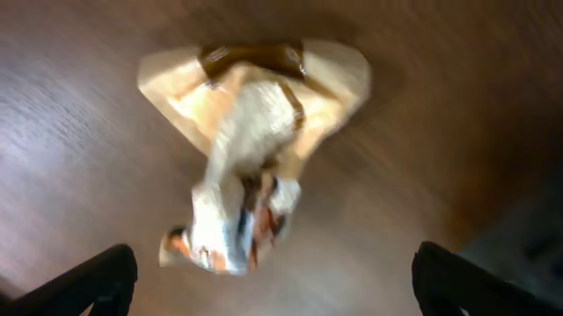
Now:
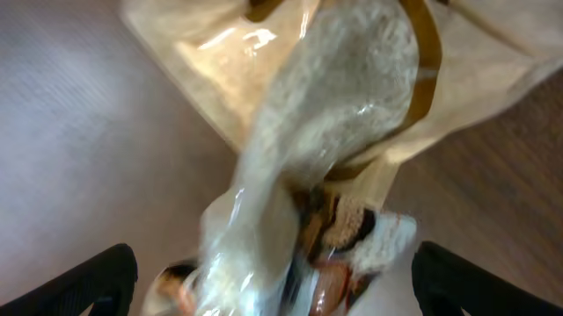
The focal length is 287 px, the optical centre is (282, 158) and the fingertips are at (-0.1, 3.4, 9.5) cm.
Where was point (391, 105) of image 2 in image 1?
[285, 127]
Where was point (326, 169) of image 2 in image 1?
[259, 162]
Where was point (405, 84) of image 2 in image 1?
[289, 116]
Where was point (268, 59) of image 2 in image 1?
[220, 107]
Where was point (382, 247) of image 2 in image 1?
[284, 198]
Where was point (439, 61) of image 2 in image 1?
[300, 104]
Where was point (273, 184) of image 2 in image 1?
[227, 171]
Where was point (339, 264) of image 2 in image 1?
[264, 209]
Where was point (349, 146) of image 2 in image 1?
[270, 149]
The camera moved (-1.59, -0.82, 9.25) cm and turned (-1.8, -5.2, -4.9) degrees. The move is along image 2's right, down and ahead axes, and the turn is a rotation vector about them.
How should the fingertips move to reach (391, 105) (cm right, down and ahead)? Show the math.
Match in image 1: (285, 127)
Lens distortion: small
Corrected for the turn = (285, 127) rotated by (1.8, 5.2, 4.9) degrees = (314, 119)
Parallax in x = 314 − 391 = -77 px
Pixels from centre = 314 − 282 = 32 px
Depth = (focal length × move right − pixels from centre × move ahead) ÷ parallax = (287 × (-1.59) − 32 × 9.25) ÷ (-77) = (-456.33 − 296) ÷ (-77) = -752.33 ÷ (-77) = 9.8 cm
Right of the camera = (x − centre x) × depth ÷ focal length = (391 − 282) × 9.8 ÷ 287 = 3.7 cm
Down from the camera = (y − centre y) × depth ÷ focal length = (105 − 158) × 9.8 ÷ 287 = -1.8 cm
From the fingertips = (right, down, depth) − fingertips = (3.7, -1.8, 9.8) − (-0.1, 3.4, 9.5) = (3.8, -5.2, 0.3) cm
Between the fingers? no
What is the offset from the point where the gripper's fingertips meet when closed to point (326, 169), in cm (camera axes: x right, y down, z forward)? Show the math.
Match in image 1: (259, 162)
Lens distortion: small
Corrected for the turn = (259, 162) rotated by (1.8, 5.2, 4.9) degrees = (285, 152)
Parallax in x = 285 − 326 = -41 px
Pixels from centre = 285 − 282 = 3 px
Depth = (focal length × move right − pixels from centre × move ahead) ÷ parallax = (287 × (-1.59) − 3 × 9.25) ÷ (-41) = (-456.33 − 27.75) ÷ (-41) = -484.08 ÷ (-41) = 11.8 cm
Right of the camera = (x − centre x) × depth ÷ focal length = (326 − 282) × 11.8 ÷ 287 = 1.8 cm
Down from the camera = (y − centre y) × depth ÷ focal length = (169 − 158) × 11.8 ÷ 287 = 0.5 cm
From the fingertips = (right, down, depth) − fingertips = (1.8, 0.5, 11.8) − (-0.1, 3.4, 9.5) = (1.9, -2.9, 2.3) cm
Between the fingers? no
